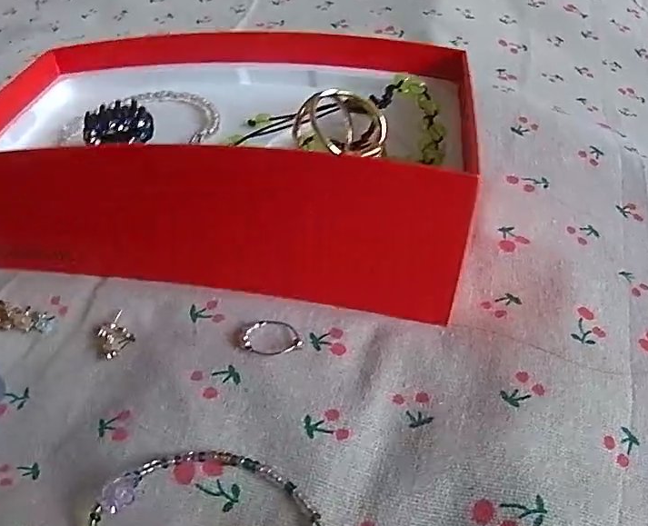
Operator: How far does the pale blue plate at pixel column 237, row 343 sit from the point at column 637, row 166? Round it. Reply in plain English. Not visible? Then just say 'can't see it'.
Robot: can't see it
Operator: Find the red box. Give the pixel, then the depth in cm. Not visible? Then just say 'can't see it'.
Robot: column 214, row 223, 16 centimeters
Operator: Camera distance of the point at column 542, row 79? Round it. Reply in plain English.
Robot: The distance between the lens and the point at column 542, row 79 is 31 centimeters.
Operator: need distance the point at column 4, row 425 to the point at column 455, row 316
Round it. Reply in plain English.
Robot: A straight line from the point at column 4, row 425 to the point at column 455, row 316 would be 14 centimeters long.
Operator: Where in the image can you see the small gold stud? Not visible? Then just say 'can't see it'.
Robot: column 113, row 337
